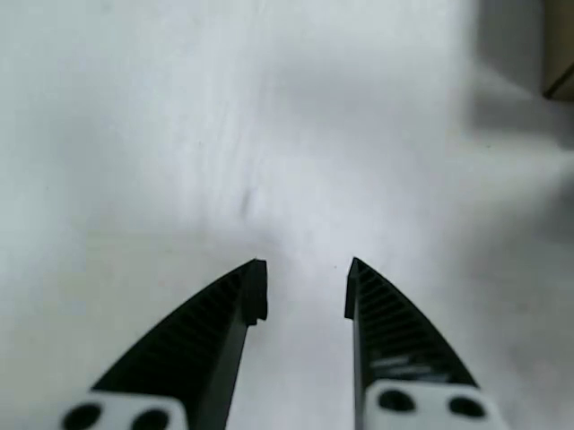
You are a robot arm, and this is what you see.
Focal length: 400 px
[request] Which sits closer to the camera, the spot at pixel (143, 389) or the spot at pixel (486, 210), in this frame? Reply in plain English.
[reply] Comparing the spot at pixel (143, 389) with the spot at pixel (486, 210), the nearer to the camera is the spot at pixel (143, 389).
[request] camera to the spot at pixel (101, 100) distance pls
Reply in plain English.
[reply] Seen from the camera, the spot at pixel (101, 100) lies at a depth of 200 millimetres.
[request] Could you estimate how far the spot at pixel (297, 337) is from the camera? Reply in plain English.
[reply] From the viewpoint of this photo, the spot at pixel (297, 337) is 161 millimetres away.
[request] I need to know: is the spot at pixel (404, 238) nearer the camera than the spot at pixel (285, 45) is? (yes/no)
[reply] yes
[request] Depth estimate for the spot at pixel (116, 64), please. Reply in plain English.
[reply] The spot at pixel (116, 64) is at a depth of 205 millimetres.
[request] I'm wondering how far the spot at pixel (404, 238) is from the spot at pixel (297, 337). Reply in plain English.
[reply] The straight-line distance between the spot at pixel (297, 337) and the spot at pixel (404, 238) is 59 millimetres.
